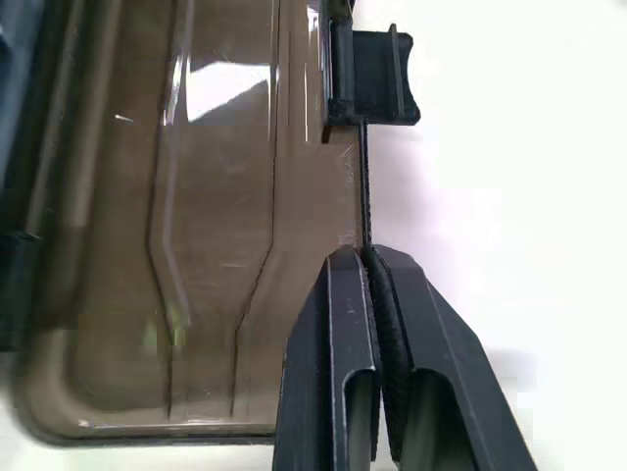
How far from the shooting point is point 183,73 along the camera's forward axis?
5.11 inches

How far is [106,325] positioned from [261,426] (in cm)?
5.0

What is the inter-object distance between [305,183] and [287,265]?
2.6 centimetres

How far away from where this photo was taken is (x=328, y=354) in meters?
0.062

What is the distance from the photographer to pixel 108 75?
12.7 cm

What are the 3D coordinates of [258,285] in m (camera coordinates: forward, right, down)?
(0.113, -0.015, 0.014)

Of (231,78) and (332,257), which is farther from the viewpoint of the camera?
(231,78)

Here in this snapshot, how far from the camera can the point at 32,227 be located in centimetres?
10.3

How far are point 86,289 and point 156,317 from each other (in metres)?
0.021

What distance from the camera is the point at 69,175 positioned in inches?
4.50

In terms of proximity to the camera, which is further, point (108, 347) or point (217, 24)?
point (217, 24)

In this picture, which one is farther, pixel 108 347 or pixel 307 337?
pixel 108 347

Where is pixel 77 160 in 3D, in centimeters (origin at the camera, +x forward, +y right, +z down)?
(11.7, -7.0, -2.3)

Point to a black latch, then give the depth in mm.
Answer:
(372, 85), 112 mm

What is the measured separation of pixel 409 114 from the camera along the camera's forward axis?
0.112 meters

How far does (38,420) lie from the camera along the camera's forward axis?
94mm

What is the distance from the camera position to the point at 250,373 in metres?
0.105
